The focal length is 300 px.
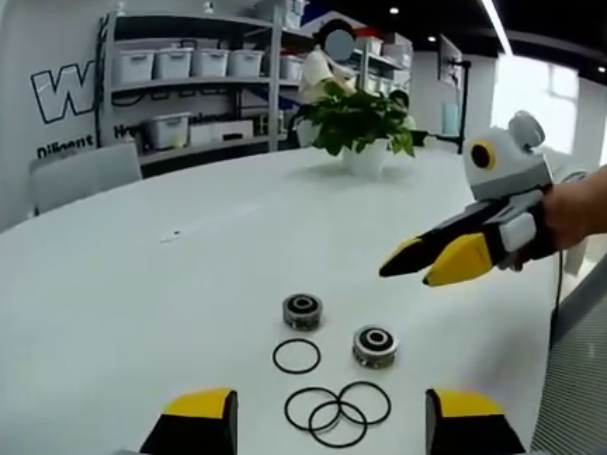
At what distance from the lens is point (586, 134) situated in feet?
10.489

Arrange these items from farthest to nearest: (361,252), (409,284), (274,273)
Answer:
(361,252) > (274,273) > (409,284)

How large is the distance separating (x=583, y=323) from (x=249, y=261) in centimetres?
47.0

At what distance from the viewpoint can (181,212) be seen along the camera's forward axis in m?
0.631

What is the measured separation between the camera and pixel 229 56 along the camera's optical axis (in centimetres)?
211.2

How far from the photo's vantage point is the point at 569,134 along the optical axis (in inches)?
135.27

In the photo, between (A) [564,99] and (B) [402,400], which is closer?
(B) [402,400]

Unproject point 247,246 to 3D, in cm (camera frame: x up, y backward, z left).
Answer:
(-2.9, -47.0, 8.9)

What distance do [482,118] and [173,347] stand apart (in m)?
5.820

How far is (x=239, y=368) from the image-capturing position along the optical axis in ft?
0.796

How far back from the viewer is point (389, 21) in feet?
13.548

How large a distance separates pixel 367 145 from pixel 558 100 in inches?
208.99

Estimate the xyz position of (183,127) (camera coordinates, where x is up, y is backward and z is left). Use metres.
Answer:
(0.830, -2.209, 0.998)

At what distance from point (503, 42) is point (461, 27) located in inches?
32.67

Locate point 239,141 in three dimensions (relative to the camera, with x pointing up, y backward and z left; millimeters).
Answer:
(758, -2499, 571)

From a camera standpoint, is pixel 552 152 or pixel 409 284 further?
pixel 552 152

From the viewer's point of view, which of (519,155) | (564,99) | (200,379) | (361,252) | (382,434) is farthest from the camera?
(564,99)

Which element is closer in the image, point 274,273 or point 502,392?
point 502,392

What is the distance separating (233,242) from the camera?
487 mm

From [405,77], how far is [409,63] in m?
0.278

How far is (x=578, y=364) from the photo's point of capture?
18.7 centimetres

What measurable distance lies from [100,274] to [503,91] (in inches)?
235.91

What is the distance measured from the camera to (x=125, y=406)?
19.1 cm
